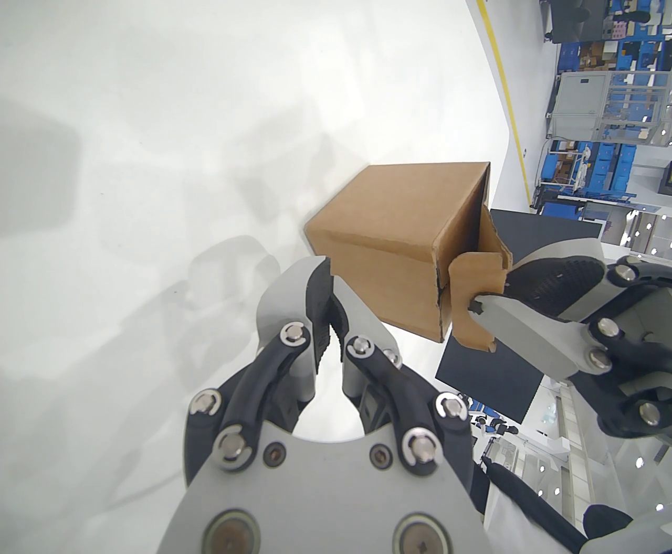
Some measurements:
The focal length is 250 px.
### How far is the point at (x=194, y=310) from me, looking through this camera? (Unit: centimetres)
12.2 centimetres

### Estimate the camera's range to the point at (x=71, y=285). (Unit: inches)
3.3 inches

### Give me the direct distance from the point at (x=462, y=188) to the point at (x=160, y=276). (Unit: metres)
0.153 metres

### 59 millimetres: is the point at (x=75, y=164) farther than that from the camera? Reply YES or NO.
YES

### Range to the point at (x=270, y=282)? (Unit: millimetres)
151 millimetres

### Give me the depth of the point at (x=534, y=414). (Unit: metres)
5.031 metres

